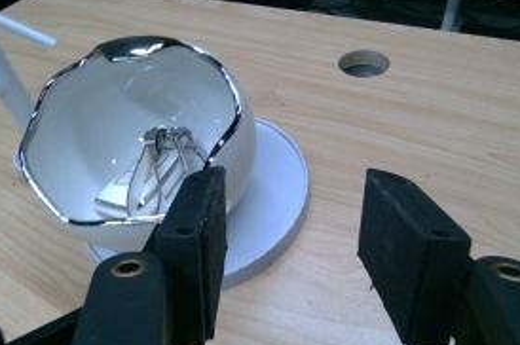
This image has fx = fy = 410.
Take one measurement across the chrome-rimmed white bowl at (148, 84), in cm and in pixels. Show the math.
True span ≈ 12.7 cm
Edge pixels: (31, 185), (243, 92)
Apparent span = √((243 − 31)² + (185 − 92)²) = 232 px
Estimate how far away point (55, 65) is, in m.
0.48
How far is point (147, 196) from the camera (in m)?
0.27
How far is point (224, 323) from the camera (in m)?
0.24
